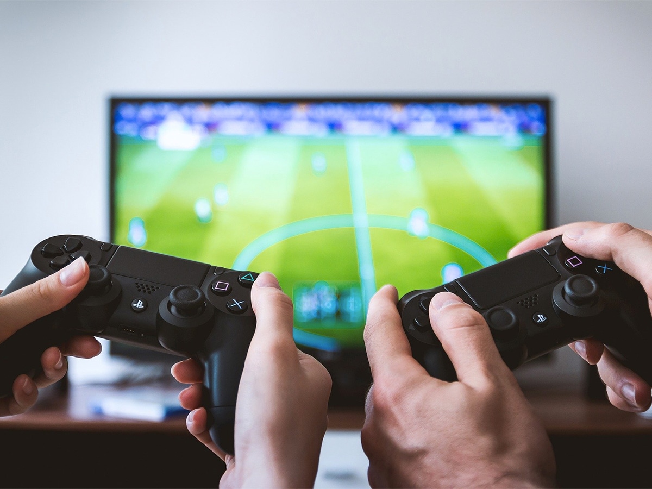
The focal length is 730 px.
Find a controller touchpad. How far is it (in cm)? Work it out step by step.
Position in the image: (508, 280)
Edges: (465, 291), (552, 267)
Span in the image = √((552 − 465)² + (291 − 267)²) = 90 px
Real span ≈ 4.9 cm
Depth = focal length × real span ÷ span in the image = 730 × 4.9 ÷ 90 = 39.7 cm
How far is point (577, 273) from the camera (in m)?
0.397
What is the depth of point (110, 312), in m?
0.379
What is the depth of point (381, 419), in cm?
34.9
